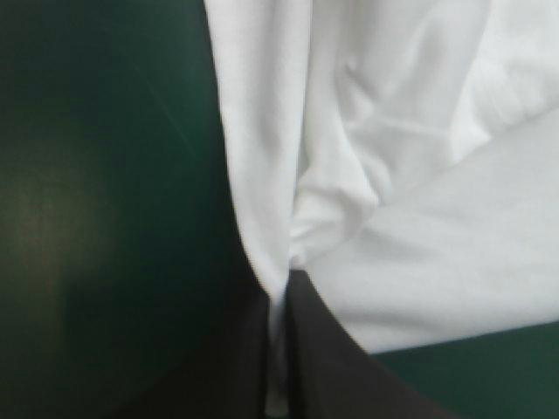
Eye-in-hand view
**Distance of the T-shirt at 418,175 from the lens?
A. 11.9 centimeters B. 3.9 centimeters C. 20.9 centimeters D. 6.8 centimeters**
A

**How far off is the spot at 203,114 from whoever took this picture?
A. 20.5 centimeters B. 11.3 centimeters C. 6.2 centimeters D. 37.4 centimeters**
B

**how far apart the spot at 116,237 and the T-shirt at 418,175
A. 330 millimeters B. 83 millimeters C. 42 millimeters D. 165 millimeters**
B

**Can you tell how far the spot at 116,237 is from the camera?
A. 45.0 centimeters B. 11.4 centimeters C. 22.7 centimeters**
B

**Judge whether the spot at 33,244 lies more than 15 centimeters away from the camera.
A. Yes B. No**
B

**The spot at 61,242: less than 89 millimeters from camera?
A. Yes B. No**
B

